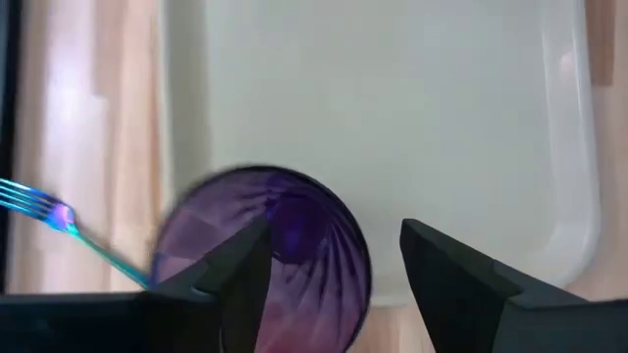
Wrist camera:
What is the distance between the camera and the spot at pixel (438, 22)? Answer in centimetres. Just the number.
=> 27.7
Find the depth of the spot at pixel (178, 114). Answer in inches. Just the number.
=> 11.2
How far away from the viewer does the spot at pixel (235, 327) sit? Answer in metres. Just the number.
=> 0.070
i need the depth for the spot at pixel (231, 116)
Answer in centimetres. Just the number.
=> 28.3
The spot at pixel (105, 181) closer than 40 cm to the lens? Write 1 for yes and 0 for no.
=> 1
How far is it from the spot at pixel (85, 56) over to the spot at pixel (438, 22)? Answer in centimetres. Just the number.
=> 32.1
